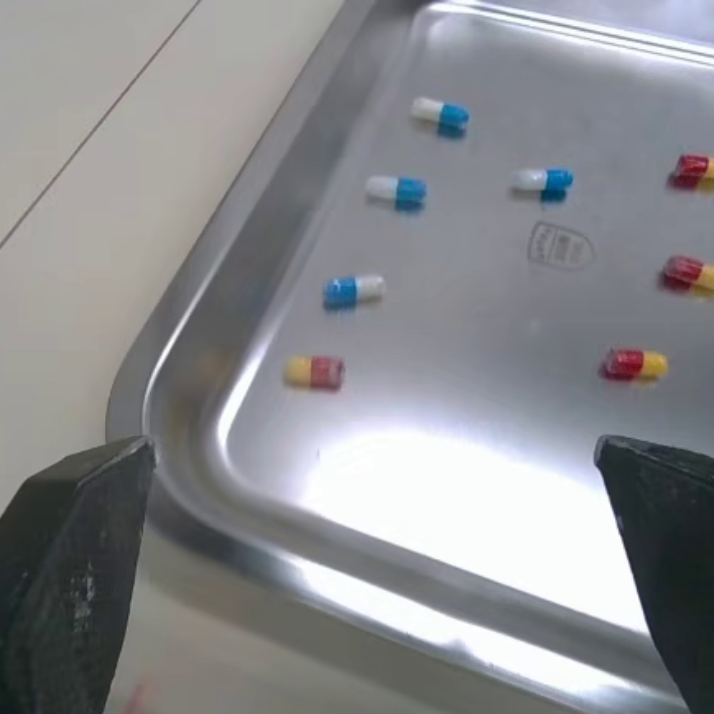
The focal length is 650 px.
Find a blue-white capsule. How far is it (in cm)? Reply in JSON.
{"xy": [449, 115], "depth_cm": 26.8}
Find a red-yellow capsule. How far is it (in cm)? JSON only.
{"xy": [625, 362], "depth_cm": 20.8}
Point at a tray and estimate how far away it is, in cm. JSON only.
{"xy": [425, 502], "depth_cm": 19.4}
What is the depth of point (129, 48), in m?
0.311
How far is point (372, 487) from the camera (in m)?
0.196
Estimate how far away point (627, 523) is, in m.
0.095
